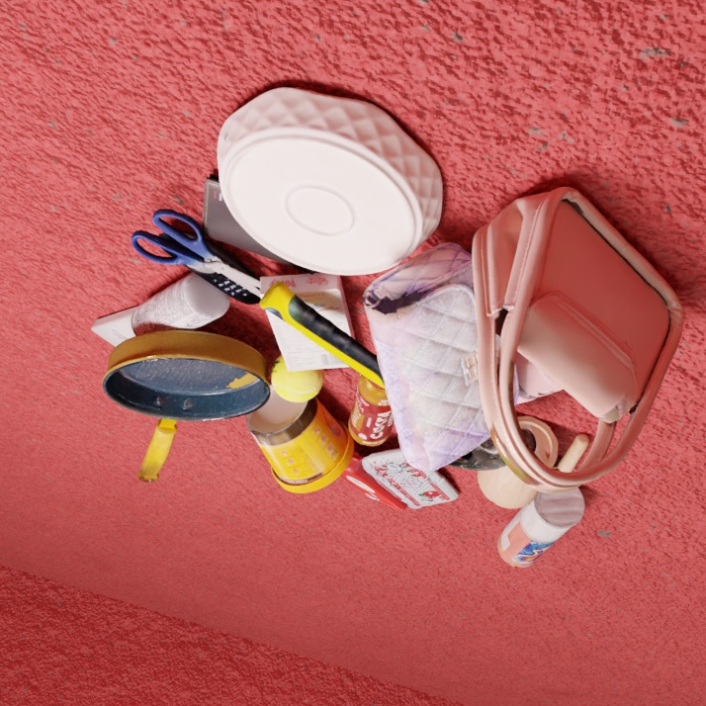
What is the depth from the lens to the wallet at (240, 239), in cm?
90.0
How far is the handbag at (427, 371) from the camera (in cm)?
85.3
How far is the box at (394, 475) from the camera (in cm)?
130.9
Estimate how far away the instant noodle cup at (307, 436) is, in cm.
120.5
